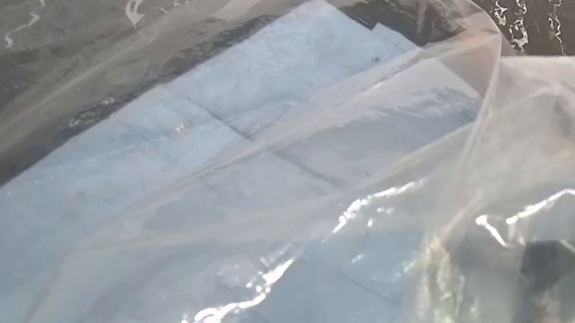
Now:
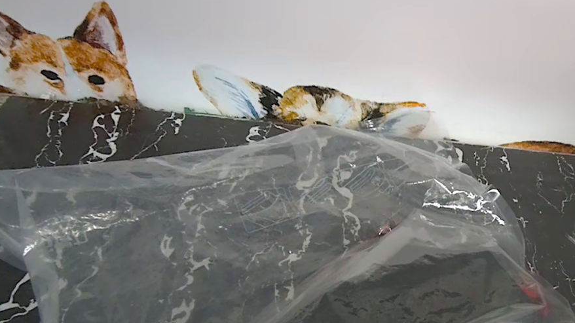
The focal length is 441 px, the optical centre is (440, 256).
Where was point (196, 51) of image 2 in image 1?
out of view
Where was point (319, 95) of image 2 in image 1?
out of view
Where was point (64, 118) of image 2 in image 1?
out of view
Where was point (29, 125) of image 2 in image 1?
out of view
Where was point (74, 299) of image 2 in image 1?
[7, 48]
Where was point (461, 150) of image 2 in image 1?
out of view
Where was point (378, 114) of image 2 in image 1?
out of view
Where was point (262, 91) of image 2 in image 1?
out of view
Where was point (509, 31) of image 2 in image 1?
out of view
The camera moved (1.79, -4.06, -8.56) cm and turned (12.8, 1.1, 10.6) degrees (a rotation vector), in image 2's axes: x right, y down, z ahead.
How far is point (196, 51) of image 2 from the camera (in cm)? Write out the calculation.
Match in image 1: out of view, so can't triangulate
Estimated depth ≈ 51.1 cm
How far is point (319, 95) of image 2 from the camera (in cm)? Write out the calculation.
Match in image 1: out of view, so can't triangulate
Estimated depth ≈ 56.4 cm
